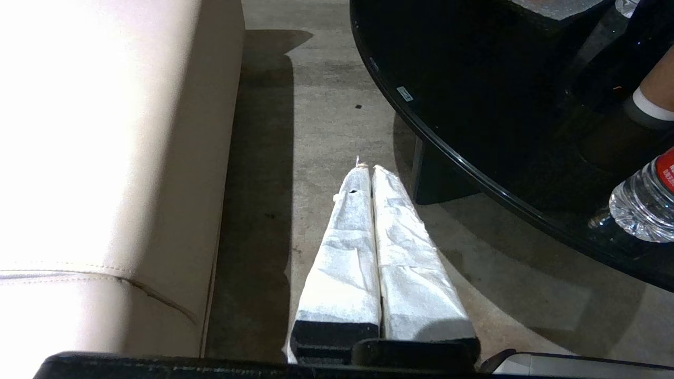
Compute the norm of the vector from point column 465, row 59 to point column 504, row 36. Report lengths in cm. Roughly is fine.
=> 9 centimetres.
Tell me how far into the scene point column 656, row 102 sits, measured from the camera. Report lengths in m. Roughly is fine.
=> 0.39 metres.
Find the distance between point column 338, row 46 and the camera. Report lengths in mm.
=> 1140 millimetres.
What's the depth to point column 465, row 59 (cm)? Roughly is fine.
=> 46 centimetres.
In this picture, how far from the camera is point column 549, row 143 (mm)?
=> 383 millimetres.
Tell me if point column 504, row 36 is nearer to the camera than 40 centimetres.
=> Nope.
